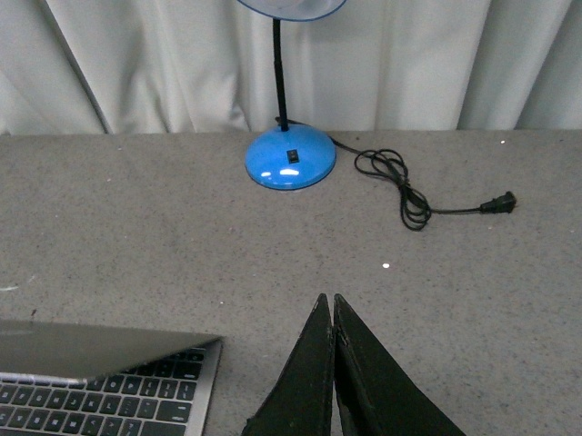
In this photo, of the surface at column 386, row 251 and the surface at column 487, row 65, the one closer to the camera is the surface at column 386, row 251.
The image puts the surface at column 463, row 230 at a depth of 0.438 m.
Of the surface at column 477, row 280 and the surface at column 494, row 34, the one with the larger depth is the surface at column 494, row 34.
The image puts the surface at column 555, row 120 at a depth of 0.549 m.
